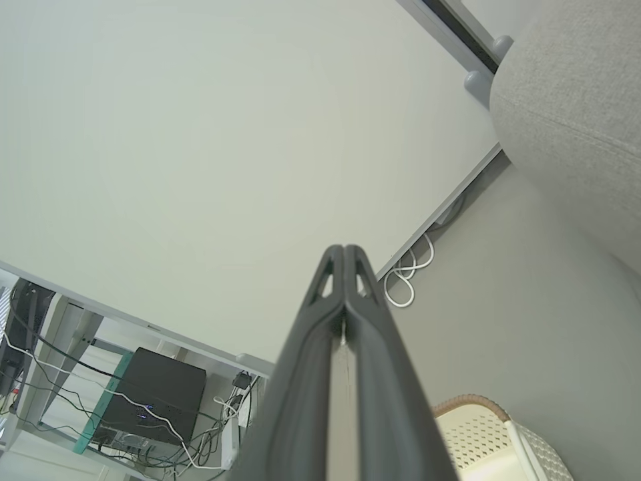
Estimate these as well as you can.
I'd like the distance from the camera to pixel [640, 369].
0.375 m
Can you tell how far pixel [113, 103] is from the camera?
0.643 m
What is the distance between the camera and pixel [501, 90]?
0.353 m
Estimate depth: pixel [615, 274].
0.451 m
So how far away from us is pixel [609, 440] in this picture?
0.371 m
